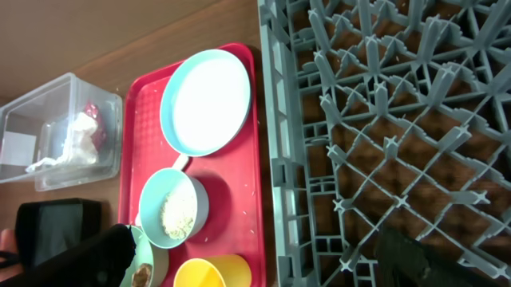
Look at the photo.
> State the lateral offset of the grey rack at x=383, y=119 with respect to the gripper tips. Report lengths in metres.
0.16 m right
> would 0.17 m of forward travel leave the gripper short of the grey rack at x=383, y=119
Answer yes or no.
Yes
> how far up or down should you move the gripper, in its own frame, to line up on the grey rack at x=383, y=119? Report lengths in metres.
0.03 m down
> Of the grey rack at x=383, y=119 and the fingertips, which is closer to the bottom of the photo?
The fingertips
